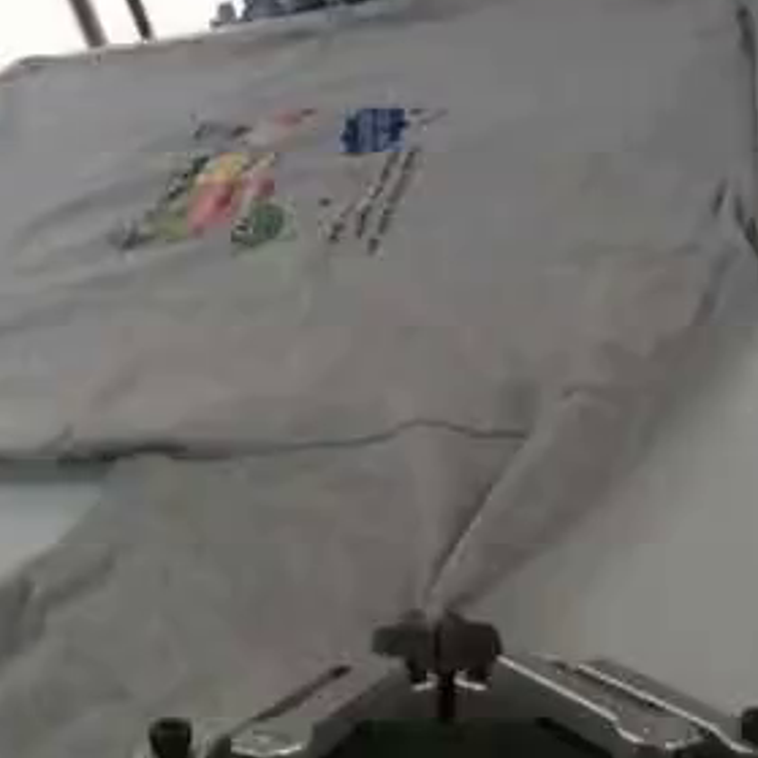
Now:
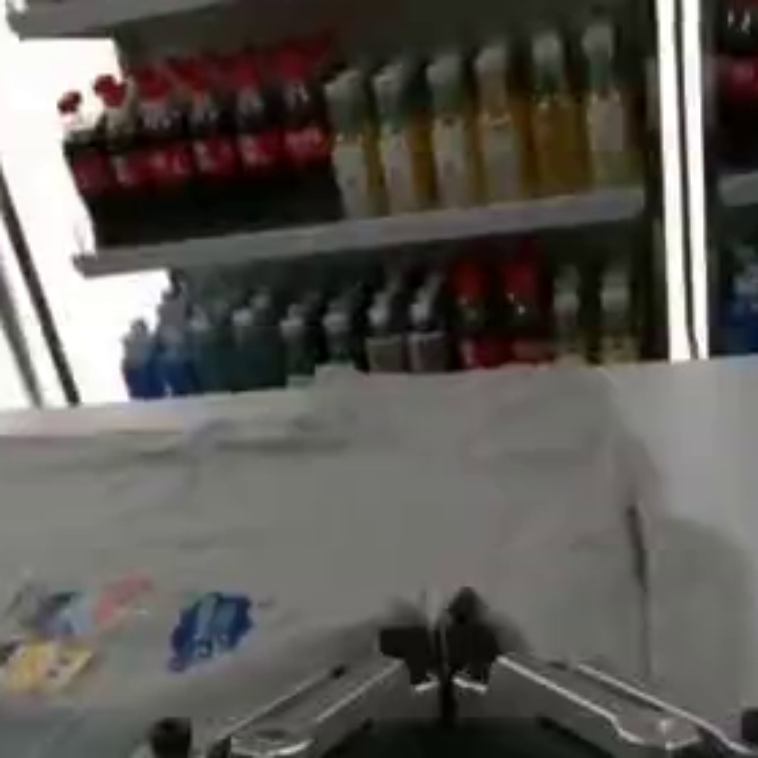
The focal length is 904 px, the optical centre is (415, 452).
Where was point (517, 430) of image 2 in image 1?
[636, 4]
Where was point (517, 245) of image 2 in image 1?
out of view
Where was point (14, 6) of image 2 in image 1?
out of view
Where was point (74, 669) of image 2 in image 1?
[241, 208]
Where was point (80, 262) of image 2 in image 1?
out of view
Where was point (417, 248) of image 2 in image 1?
out of view
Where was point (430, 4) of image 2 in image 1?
out of view
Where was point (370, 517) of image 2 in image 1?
[495, 82]
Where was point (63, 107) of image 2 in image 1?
out of view
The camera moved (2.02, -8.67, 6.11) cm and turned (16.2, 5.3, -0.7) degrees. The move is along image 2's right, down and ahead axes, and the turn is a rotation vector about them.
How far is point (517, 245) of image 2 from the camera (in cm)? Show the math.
In image 1: out of view, so can't triangulate
Depth by eye: about 144.6 cm
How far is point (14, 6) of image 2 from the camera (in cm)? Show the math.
In image 1: out of view, so can't triangulate
Depth by eye: about 132.8 cm
